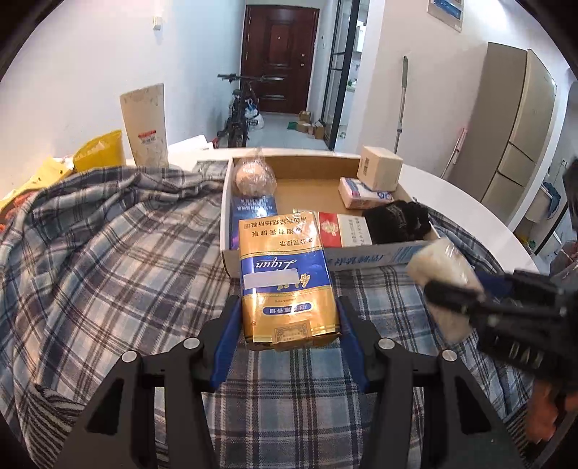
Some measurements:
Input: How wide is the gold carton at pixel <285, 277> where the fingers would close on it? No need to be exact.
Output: roughly 0.05 m
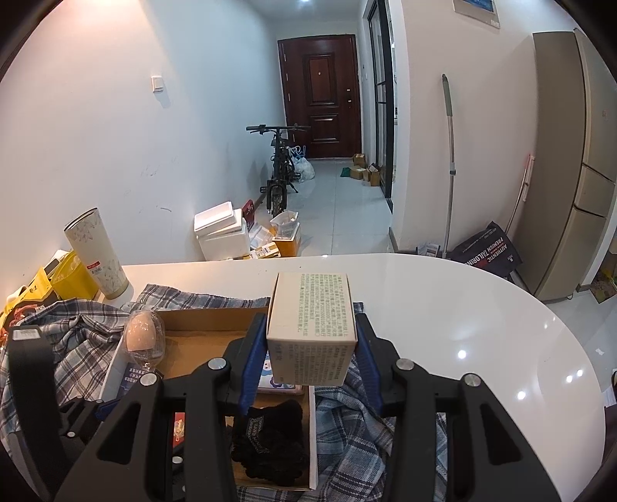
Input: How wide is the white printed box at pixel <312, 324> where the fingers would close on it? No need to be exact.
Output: roughly 0.04 m
